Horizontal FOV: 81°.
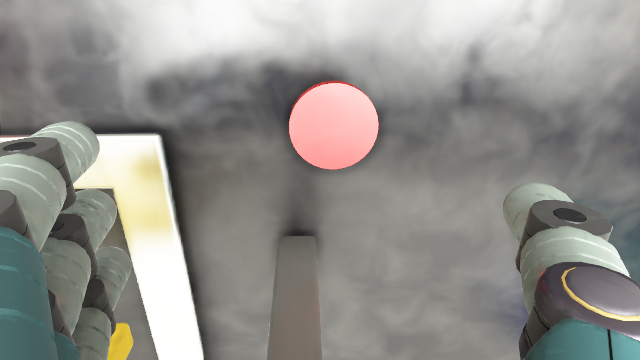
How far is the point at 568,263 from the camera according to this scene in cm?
13.1

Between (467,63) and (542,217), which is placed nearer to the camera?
(542,217)

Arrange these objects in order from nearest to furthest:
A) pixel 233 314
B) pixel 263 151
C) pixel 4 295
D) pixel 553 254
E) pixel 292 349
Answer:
pixel 4 295 < pixel 553 254 < pixel 292 349 < pixel 263 151 < pixel 233 314

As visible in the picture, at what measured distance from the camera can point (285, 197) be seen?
281mm

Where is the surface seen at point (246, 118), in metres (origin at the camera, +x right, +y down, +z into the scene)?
(-0.050, -0.042, 0.254)

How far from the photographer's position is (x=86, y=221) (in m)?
0.173

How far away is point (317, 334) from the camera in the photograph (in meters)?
0.207

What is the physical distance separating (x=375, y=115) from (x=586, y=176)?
0.174 m

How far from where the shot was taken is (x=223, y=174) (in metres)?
0.271

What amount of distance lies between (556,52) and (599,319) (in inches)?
7.73

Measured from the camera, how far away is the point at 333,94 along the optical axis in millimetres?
241

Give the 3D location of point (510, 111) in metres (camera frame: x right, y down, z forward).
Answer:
(0.132, -0.047, 0.259)

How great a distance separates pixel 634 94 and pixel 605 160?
0.162 ft

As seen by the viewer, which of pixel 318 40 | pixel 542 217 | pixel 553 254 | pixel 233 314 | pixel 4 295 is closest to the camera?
pixel 4 295

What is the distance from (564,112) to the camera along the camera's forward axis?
0.855 ft

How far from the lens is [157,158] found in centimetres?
24.4

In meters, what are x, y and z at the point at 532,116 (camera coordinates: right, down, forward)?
(0.148, -0.044, 0.261)

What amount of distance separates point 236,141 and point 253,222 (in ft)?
0.219

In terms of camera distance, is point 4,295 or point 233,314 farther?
point 233,314

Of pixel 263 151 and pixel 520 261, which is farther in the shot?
pixel 263 151

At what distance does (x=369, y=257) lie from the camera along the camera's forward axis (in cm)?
30.8

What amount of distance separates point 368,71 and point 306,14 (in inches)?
2.06

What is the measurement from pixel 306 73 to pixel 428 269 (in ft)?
0.628
